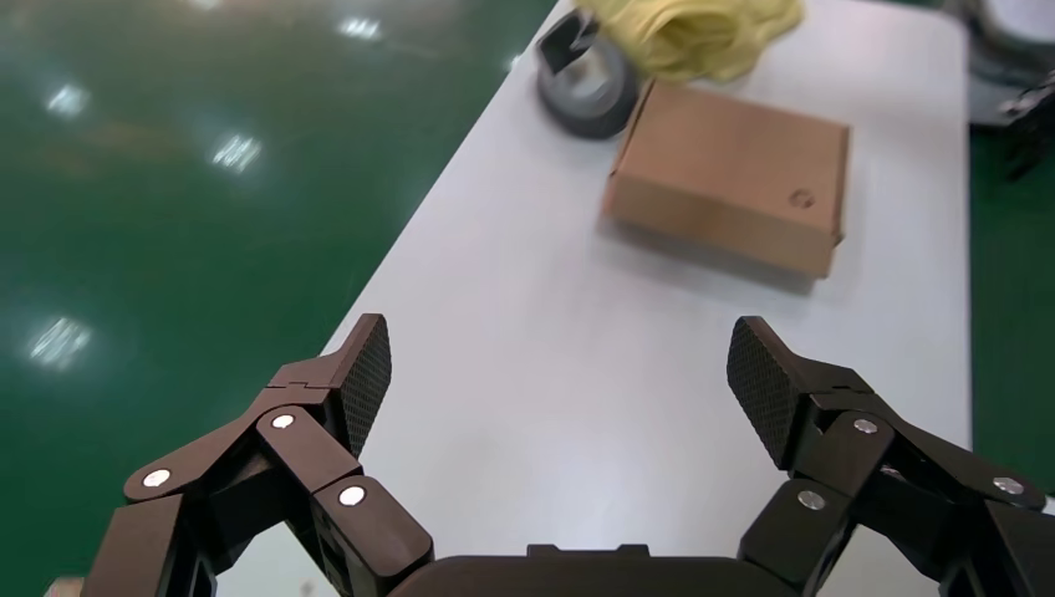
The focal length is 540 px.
Q1. From this photo, how wide is the paler tan cardboard box?
A1. 20.9 centimetres

